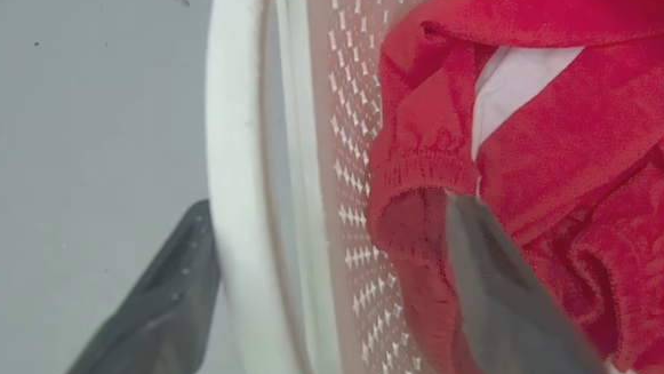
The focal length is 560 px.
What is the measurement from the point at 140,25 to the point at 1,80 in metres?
0.085

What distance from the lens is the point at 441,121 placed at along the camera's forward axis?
0.223m

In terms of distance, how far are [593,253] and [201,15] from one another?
221mm

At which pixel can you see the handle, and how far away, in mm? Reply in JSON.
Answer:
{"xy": [240, 128], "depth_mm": 100}

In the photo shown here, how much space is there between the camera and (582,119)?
0.698 ft

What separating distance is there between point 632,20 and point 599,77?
0.078 feet

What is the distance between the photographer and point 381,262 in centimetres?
22.0

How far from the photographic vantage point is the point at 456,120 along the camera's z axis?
22.2cm

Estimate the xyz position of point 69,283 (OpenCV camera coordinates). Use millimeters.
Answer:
(-135, 49, 292)

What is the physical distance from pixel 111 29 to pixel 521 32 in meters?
0.212

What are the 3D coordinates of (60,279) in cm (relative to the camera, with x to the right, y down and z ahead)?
(-14.0, 4.8, 29.3)

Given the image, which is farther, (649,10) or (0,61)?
(0,61)

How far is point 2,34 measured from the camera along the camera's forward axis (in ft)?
1.027

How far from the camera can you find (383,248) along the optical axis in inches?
8.95

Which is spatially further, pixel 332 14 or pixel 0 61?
pixel 0 61

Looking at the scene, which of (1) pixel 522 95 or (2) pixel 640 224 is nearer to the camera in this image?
(2) pixel 640 224

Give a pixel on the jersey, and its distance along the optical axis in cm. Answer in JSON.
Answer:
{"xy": [652, 128], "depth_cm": 19.8}

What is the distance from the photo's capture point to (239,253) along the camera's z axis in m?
0.092

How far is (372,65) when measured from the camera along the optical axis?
0.729ft
